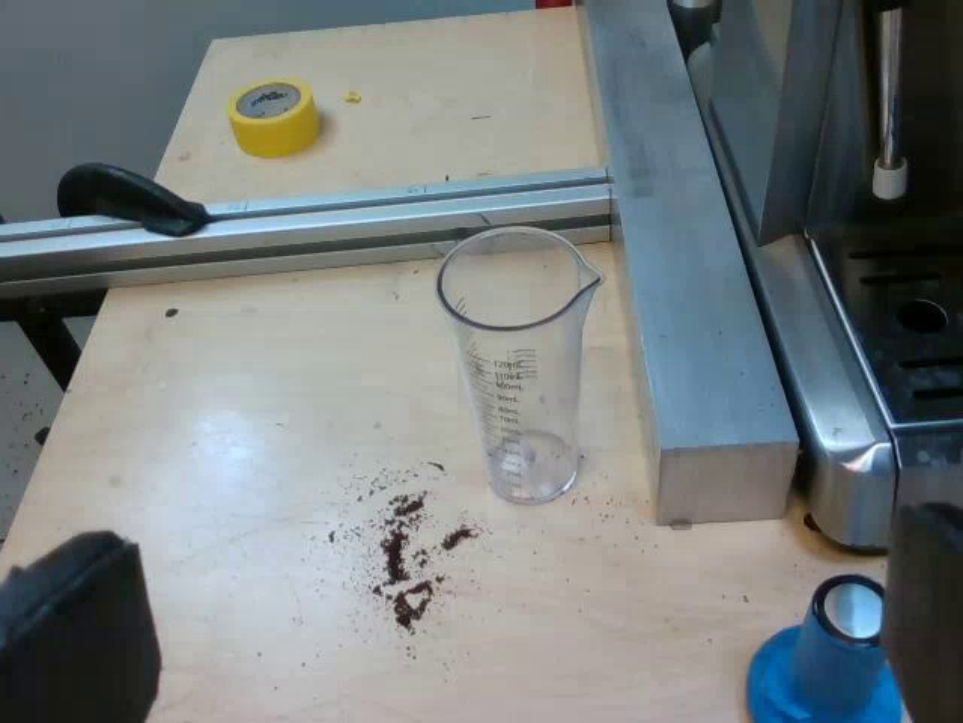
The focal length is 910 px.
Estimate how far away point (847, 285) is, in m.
0.38
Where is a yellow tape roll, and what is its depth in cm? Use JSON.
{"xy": [274, 116], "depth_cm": 58.6}
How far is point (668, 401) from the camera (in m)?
0.36
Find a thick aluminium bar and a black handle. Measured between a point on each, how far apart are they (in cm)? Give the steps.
Thick aluminium bar: pixel (692, 271), depth ≈ 40.4 cm
Black handle: pixel (128, 196), depth ≈ 50.3 cm
Offset in the image plane ≈ 29.2 cm
Depth offset = 50.3 − 40.4 = 9.9 cm
Distance = √(offset in the image plane² + depth offset²) = √(29.2² + 9.9²) = 30.8 cm
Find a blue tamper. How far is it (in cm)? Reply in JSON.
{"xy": [835, 663], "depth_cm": 27.0}
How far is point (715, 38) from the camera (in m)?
0.48
